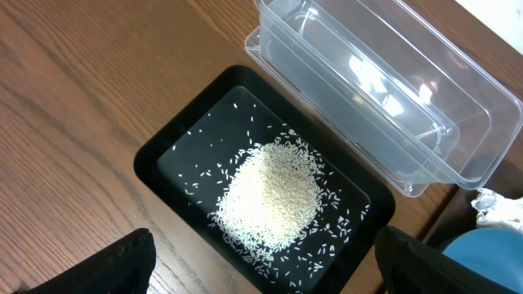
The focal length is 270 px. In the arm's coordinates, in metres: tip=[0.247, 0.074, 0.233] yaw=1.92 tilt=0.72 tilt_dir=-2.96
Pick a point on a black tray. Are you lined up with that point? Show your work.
Black tray: pixel (206, 148)
Where the gripper would land, going straight down: (233, 222)
Offset right in the image ≈ -0.039 m
Offset up in the image ≈ 0.092 m
Image right, in the arm's axes = (cos(yaw), sin(yaw)) = (cos(1.92), sin(1.92)) = (-0.342, 0.940)
Image up, in the arm's axes = (-sin(yaw), cos(yaw)) = (-0.940, -0.342)
Move = offset right * image right + offset up * image up = -0.039 * (-0.342, 0.940) + 0.092 * (-0.940, -0.342) = (-0.073, -0.068) m
Target = tip + move = (0.247, 0.074) + (-0.073, -0.068) = (0.174, 0.006) m
Length of the move = sqrt((-0.073)^2 + (-0.068)^2) = 0.100 m
Lined up (within 0.02 m)? 0.100 >= 0.02, so no
